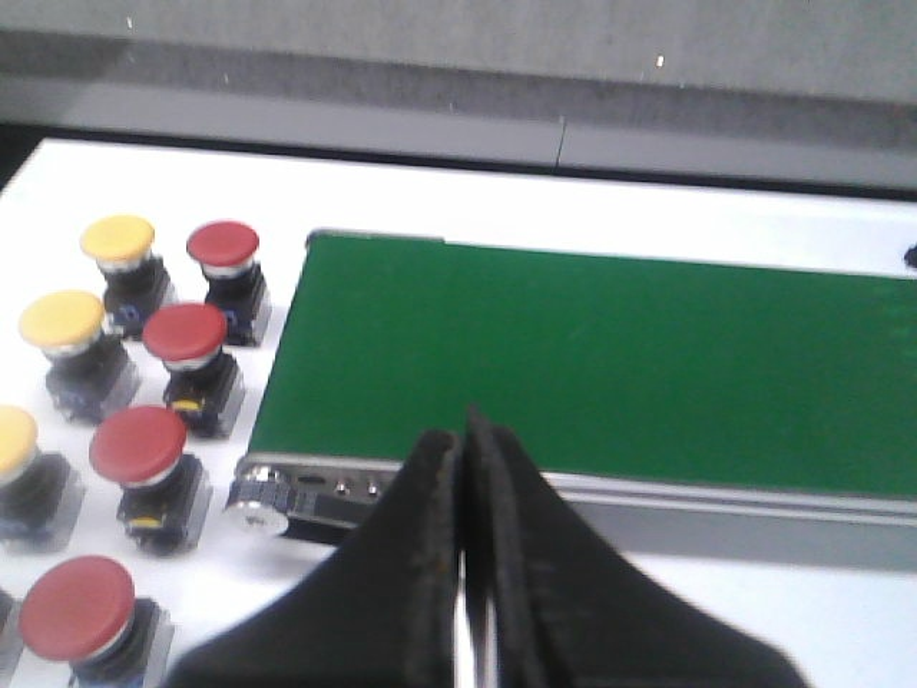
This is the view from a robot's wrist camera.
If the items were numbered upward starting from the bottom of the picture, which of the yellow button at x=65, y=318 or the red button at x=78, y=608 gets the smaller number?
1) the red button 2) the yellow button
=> 1)
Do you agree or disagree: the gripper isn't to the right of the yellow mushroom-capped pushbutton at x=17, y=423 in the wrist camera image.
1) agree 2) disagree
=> 2)
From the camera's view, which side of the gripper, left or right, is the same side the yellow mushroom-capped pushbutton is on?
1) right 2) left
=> 2)
